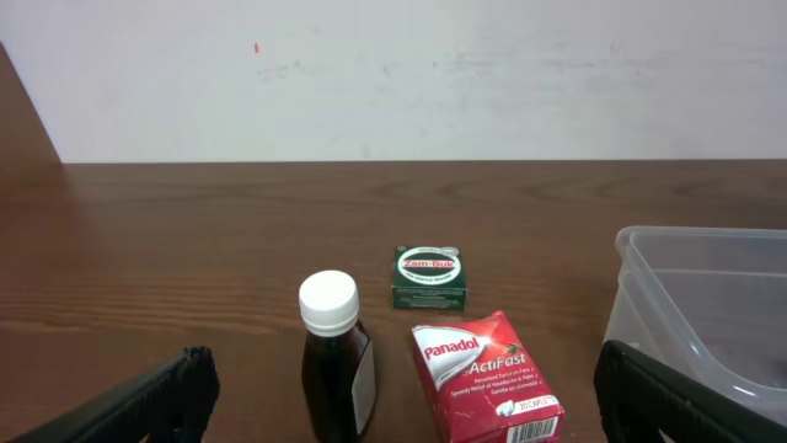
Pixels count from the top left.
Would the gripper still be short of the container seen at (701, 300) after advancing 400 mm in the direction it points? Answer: No
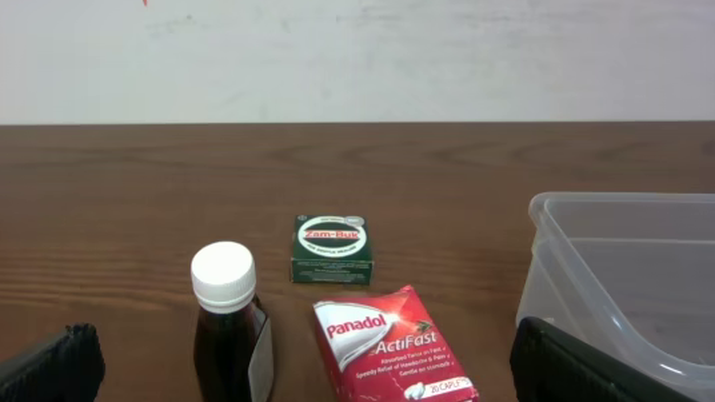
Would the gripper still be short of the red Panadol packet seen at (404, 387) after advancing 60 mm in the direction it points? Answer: Yes
